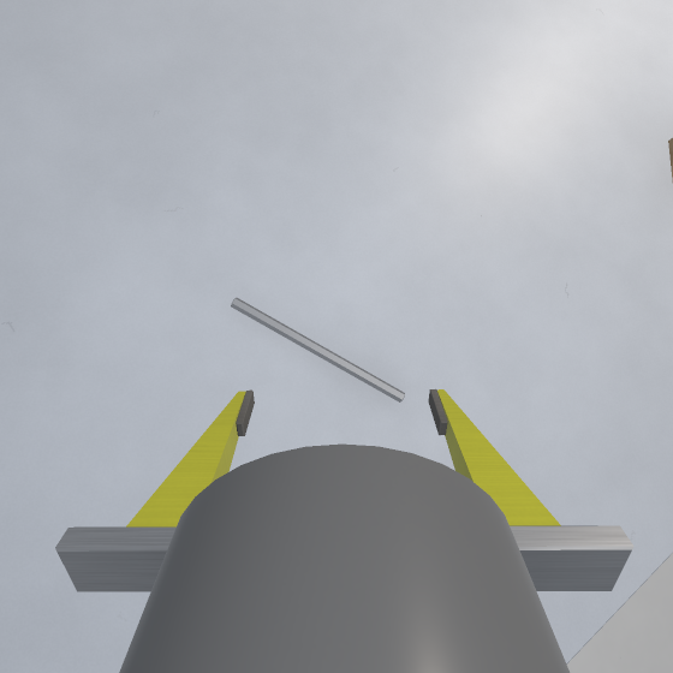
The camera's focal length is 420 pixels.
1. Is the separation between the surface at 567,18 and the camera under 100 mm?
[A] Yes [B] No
B
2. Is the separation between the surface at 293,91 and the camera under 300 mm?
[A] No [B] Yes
B
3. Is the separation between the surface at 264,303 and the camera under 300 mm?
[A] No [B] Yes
B
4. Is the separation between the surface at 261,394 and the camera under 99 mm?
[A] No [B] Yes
A
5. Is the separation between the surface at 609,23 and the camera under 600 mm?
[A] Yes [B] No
A
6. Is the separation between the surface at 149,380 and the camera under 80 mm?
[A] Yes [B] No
B
